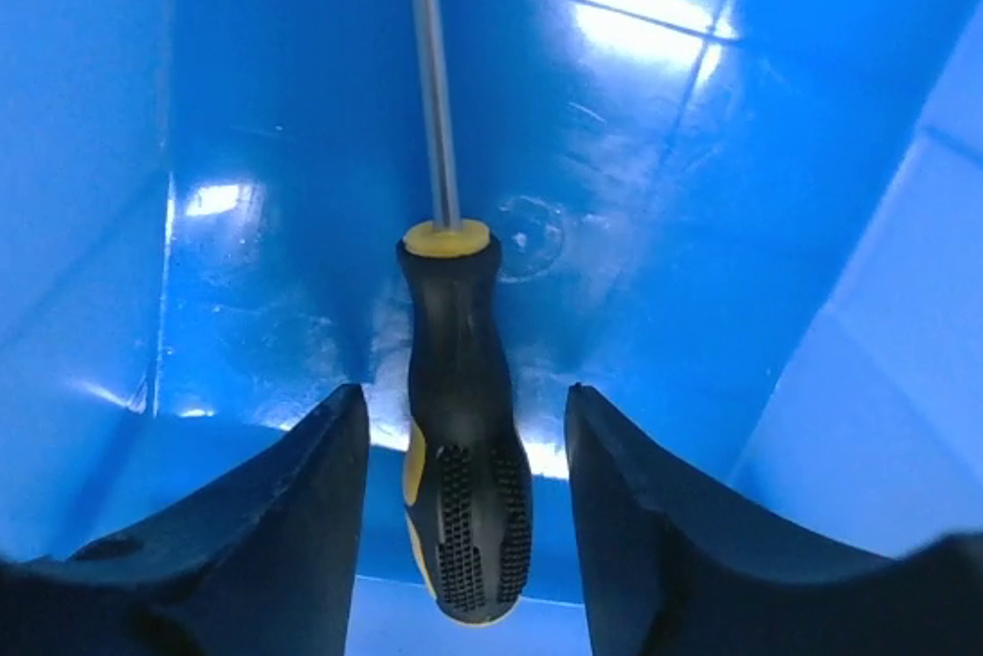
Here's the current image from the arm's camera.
The screwdriver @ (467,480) is located 15 millimeters from the end effector's fingertips.
